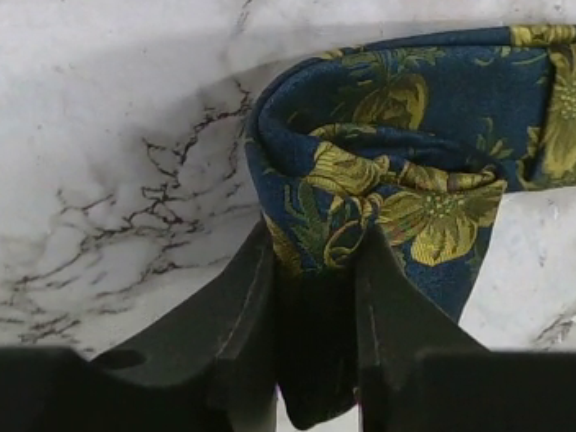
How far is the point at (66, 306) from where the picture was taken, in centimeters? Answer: It's 17.9 cm away.
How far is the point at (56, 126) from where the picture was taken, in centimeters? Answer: It's 16.2 cm away.
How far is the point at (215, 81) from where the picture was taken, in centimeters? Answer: It's 16.9 cm away.
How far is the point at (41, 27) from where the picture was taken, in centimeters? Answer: It's 15.3 cm away.
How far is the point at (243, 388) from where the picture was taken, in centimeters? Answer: It's 7.9 cm away.
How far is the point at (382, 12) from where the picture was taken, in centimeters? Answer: It's 17.6 cm away.
